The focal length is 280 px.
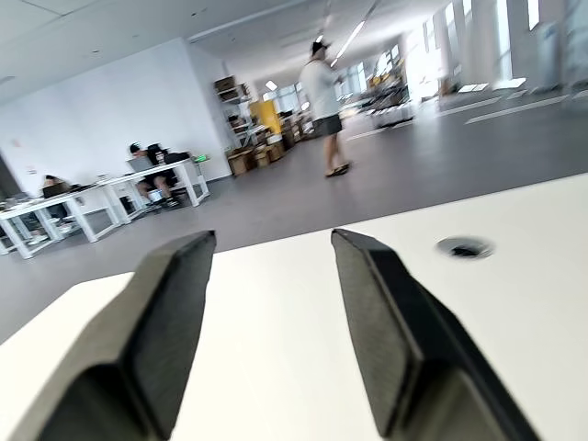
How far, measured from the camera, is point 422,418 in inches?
2.25

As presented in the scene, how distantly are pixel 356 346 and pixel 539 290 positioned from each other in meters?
0.33

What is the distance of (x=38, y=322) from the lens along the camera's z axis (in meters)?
0.60

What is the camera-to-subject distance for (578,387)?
0.666 ft

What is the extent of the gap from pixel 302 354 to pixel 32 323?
65.2 centimetres

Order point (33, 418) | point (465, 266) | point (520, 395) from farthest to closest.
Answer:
point (465, 266) > point (520, 395) > point (33, 418)

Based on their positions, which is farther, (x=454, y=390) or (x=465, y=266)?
(x=465, y=266)

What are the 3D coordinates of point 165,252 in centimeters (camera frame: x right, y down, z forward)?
(-3.4, 0.5, 7.4)

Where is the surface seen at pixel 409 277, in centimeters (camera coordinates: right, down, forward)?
(2.7, 1.0, 6.5)

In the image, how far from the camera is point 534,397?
0.21 meters

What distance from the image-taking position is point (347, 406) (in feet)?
0.80

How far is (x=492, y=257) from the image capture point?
14.52 inches

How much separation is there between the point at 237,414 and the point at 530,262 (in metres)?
0.38

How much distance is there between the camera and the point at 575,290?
285 millimetres

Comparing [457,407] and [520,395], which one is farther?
[520,395]

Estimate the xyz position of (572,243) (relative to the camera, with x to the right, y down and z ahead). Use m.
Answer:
(0.354, 0.012, 0.350)

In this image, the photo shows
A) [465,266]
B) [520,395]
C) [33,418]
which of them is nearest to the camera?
[33,418]

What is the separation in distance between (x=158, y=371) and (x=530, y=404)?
0.876 ft

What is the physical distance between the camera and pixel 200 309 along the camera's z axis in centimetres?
8.6

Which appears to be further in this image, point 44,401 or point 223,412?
point 223,412

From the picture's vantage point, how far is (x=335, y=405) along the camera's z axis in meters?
0.25

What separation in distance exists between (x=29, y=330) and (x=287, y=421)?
64.3 centimetres

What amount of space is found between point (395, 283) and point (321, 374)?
253mm
